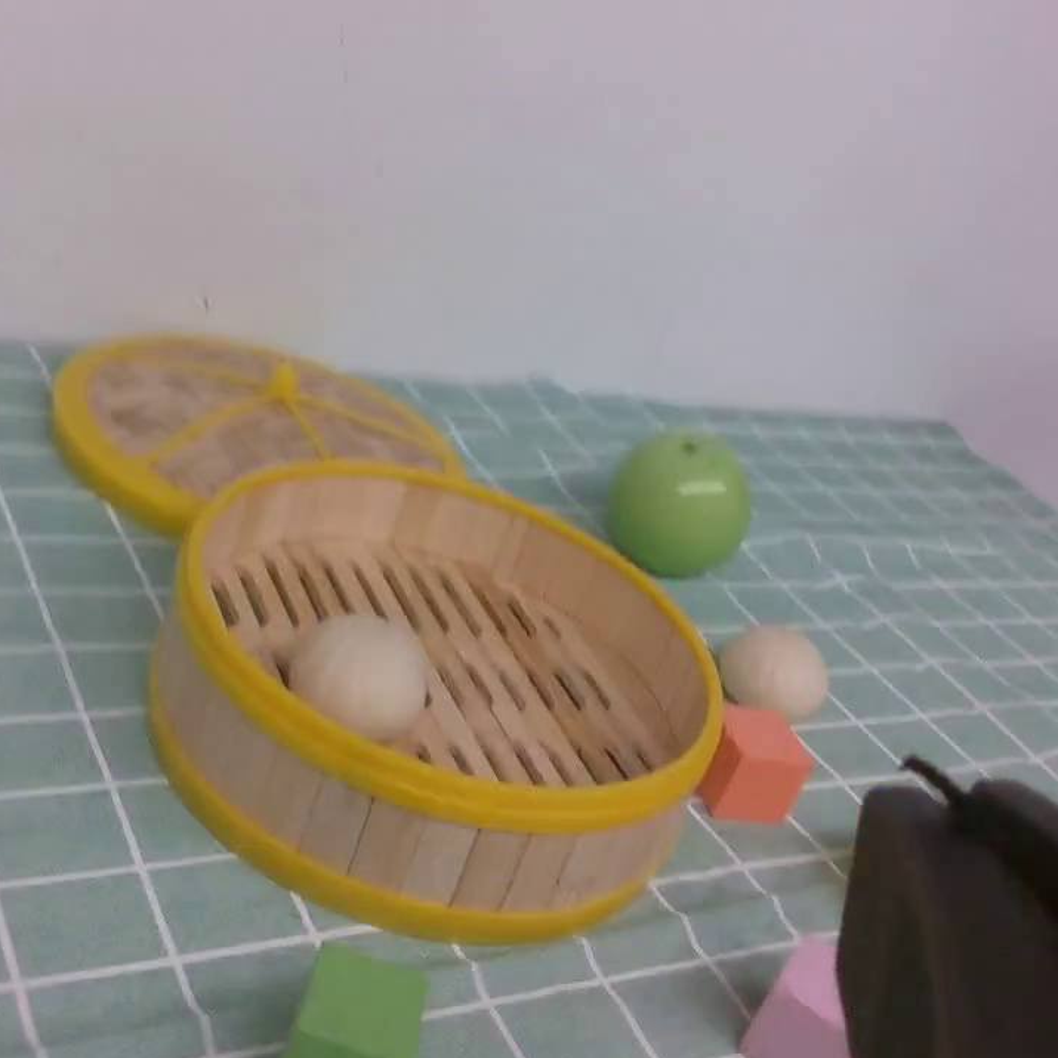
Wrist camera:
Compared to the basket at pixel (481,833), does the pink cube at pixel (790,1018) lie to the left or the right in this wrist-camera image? Right.
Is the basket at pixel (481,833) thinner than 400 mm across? Yes.
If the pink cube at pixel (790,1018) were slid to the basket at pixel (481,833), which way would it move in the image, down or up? Up.
